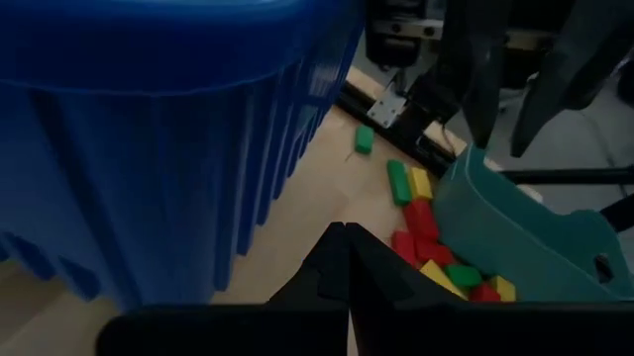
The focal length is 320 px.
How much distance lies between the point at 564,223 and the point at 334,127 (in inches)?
17.27

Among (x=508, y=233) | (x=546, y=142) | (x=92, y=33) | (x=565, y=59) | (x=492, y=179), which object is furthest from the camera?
(x=546, y=142)

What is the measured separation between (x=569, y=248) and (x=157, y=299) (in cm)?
64.8

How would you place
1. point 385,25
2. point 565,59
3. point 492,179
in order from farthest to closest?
point 492,179 > point 385,25 > point 565,59

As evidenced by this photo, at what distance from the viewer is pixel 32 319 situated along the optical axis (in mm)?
264

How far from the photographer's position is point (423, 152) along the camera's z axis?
2.048ft

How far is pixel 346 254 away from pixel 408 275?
16mm

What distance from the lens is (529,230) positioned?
0.58 metres

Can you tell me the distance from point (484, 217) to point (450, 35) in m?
0.32

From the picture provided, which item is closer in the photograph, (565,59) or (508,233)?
(565,59)

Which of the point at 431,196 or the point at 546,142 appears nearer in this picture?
the point at 431,196

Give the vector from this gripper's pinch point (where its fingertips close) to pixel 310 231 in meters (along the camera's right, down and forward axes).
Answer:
(-0.022, 0.049, 0.320)

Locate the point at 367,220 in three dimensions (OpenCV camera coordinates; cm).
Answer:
(7.2, 5.9, 48.5)

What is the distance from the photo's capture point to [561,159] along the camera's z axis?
9.295ft

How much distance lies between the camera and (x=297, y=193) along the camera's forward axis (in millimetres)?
464

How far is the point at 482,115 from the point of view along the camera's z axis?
0.16m

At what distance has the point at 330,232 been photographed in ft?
0.31

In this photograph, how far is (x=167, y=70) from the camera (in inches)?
2.92

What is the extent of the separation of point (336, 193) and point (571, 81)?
36.2 centimetres

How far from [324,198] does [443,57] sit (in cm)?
30.8

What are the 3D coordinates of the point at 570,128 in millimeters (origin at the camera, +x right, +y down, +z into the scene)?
(2725, -576, 3447)

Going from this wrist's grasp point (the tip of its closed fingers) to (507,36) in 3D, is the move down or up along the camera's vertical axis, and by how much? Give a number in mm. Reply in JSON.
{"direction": "up", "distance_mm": 102}

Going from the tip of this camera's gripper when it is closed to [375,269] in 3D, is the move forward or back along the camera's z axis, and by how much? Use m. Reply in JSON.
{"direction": "back", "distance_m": 0.038}

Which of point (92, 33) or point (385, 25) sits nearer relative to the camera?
point (92, 33)

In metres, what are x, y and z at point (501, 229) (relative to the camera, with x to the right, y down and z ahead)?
(0.245, 0.066, 0.428)

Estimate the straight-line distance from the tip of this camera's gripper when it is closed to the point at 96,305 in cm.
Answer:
29.2

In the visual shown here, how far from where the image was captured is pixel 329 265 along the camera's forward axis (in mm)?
72
